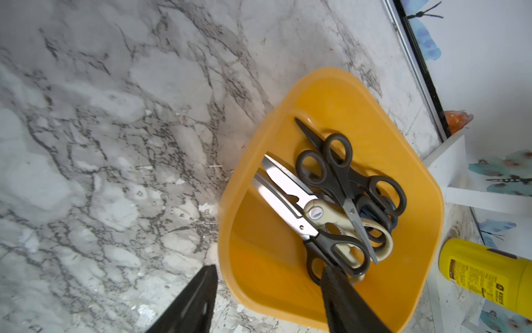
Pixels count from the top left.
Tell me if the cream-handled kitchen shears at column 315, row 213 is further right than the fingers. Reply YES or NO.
YES

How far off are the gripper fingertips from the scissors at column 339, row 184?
Distance from the fingertips to the scissors at column 339, row 184: 4.3 in.

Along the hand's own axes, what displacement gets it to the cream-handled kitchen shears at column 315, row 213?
It's 1.7 in to the right, 0.9 in down and 2.9 in forward in the gripper's frame.

